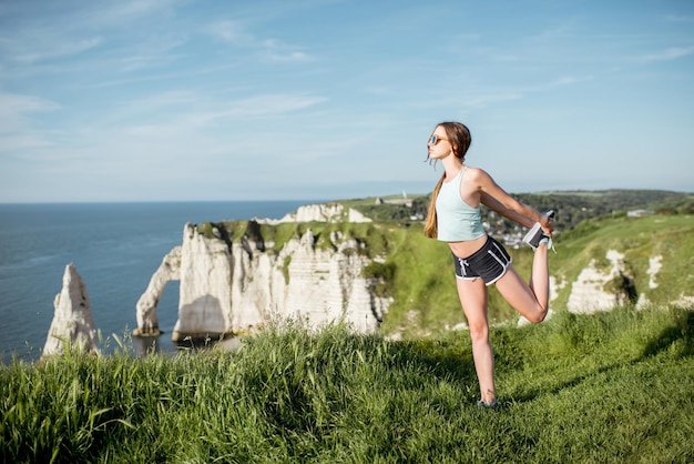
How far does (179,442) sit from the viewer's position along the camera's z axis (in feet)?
13.9

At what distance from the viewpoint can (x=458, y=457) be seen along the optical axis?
3.92m

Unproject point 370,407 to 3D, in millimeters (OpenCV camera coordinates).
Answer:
(230, 1693, 4648)

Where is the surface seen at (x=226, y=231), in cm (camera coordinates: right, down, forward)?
(-1736, -8, 6962)

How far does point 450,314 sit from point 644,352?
4076 centimetres

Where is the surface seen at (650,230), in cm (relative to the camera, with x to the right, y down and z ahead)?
(2628, -14, 4181)

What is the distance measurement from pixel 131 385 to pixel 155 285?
223 ft

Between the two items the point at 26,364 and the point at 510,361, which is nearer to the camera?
the point at 26,364

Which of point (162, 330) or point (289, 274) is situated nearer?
point (289, 274)

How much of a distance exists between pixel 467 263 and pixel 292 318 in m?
2.42

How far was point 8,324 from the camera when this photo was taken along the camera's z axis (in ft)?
209

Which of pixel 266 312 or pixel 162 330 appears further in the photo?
pixel 162 330

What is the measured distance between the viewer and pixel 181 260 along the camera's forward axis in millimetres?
72750

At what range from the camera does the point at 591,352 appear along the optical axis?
7852 millimetres

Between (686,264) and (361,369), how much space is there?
34.6m

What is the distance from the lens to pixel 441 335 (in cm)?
960

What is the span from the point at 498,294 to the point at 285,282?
26533mm

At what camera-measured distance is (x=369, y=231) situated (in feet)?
192

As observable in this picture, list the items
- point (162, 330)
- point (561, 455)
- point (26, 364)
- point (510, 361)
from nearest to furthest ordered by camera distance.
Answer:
1. point (561, 455)
2. point (26, 364)
3. point (510, 361)
4. point (162, 330)

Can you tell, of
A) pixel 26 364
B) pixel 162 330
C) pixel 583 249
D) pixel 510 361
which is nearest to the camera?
pixel 26 364

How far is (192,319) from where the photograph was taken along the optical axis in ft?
225

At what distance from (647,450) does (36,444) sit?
202 inches

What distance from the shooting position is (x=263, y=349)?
5.79 metres
